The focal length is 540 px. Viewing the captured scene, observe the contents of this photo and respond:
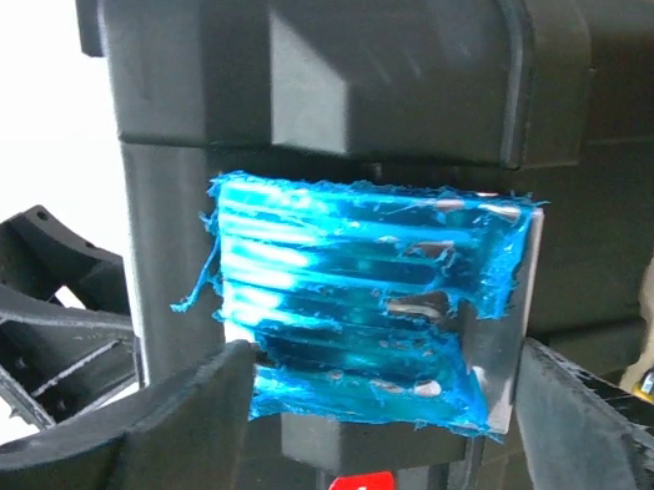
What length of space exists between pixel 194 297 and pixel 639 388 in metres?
0.20

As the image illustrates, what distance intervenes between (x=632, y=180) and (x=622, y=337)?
0.07 metres

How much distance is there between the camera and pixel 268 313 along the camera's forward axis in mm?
144

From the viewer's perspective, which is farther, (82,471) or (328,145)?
(328,145)

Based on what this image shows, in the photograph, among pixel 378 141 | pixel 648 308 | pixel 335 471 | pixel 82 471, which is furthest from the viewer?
pixel 648 308

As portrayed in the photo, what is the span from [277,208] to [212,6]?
0.05 meters

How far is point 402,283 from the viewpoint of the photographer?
13.3 cm

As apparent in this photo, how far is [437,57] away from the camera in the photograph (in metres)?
0.14

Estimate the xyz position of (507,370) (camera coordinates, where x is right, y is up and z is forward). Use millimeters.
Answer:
(46, -32, 134)

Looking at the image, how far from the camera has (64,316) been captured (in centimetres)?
28.1

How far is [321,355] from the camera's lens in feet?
0.47

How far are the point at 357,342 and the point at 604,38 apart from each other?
122 mm

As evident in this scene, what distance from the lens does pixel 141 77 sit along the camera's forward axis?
13.6cm

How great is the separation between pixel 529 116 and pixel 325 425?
107 mm

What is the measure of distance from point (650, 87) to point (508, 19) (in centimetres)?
7.2

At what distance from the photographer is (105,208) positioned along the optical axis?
0.71 meters

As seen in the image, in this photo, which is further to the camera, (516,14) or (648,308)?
(648,308)

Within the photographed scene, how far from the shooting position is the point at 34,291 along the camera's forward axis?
0.33m

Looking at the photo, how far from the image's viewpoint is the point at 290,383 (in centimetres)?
14.7

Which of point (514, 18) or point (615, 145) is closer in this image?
point (514, 18)

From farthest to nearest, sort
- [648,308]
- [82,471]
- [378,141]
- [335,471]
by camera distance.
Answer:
[648,308], [335,471], [378,141], [82,471]

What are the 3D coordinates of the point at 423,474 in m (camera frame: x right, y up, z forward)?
(0.034, -0.082, 0.187)

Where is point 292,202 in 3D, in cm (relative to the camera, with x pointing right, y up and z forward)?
(-0.8, 1.0, 13.4)
